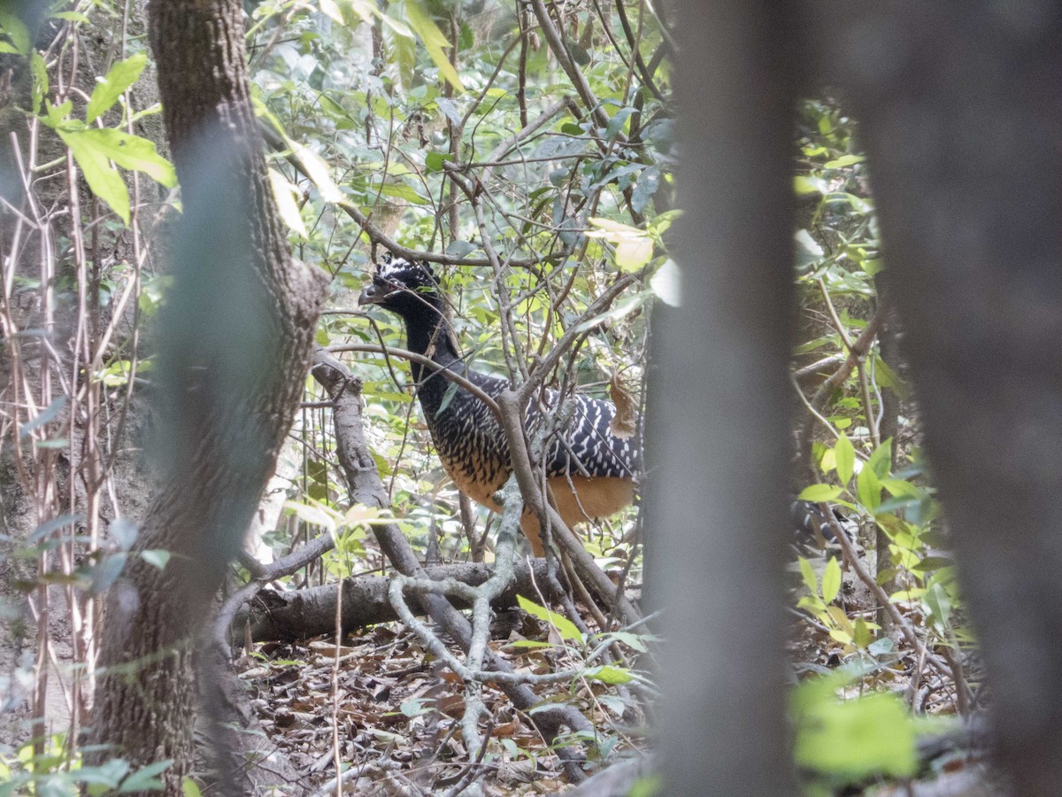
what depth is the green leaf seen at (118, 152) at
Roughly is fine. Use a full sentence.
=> The depth at the green leaf seen at (118, 152) is 1.4 m.
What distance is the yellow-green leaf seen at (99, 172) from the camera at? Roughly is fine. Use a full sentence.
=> Relative to the camera, the yellow-green leaf seen at (99, 172) sits at a depth of 1.4 m.
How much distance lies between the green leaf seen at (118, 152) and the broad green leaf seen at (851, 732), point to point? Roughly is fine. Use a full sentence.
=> Taking depth into account, the green leaf seen at (118, 152) and the broad green leaf seen at (851, 732) are 0.9 m apart.
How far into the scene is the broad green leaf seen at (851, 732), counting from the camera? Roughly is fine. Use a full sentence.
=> The broad green leaf seen at (851, 732) appears at a camera distance of 1.0 m.
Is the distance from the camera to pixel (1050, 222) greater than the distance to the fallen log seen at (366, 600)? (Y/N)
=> N
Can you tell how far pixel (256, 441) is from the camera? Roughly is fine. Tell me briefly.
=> Pixel (256, 441) has a depth from the camera of 1.4 m.
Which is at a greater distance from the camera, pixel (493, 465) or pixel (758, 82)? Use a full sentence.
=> Of pixel (493, 465) and pixel (758, 82), the more remote from the camera is pixel (493, 465).
